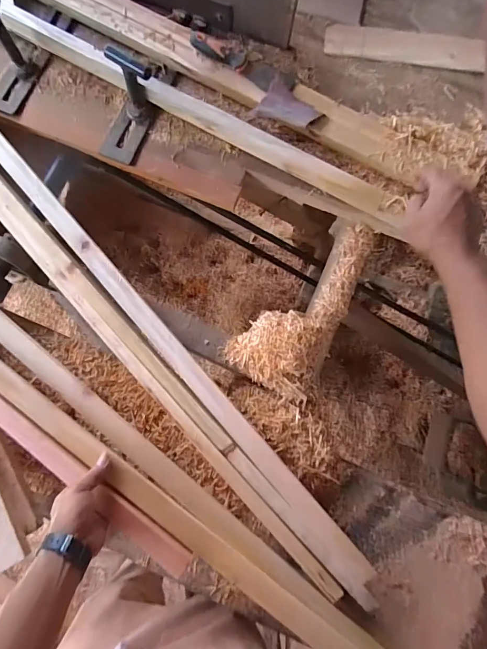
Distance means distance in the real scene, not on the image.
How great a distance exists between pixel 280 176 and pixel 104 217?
3.241 feet

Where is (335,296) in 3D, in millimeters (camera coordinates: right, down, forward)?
(155, -51, 673)

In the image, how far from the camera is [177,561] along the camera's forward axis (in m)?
0.57

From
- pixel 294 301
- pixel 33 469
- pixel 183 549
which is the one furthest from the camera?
pixel 294 301

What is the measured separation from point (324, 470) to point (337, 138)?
1.846ft

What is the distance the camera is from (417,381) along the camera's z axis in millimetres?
1273

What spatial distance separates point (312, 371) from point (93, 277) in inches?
15.90

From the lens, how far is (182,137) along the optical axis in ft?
2.20

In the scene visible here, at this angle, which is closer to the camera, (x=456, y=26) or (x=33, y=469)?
(x=33, y=469)

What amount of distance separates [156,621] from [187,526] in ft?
0.53

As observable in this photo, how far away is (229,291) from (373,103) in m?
0.77

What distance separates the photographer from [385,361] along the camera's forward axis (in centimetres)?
131.9

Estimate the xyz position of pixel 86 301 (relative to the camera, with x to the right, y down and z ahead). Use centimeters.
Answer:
(-26.9, -3.9, 62.5)

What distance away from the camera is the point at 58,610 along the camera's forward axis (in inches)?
16.81

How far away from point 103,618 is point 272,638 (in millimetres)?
582

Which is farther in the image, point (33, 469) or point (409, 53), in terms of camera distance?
point (409, 53)

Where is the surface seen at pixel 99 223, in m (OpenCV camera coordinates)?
(-0.562, -0.391, 1.415)

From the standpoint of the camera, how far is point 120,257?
1420 millimetres

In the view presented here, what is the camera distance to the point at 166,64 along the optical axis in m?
0.68

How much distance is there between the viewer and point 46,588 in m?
0.43

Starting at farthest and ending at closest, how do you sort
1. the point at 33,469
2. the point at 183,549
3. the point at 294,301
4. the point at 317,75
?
the point at 294,301 > the point at 317,75 > the point at 33,469 > the point at 183,549

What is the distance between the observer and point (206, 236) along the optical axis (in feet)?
4.75
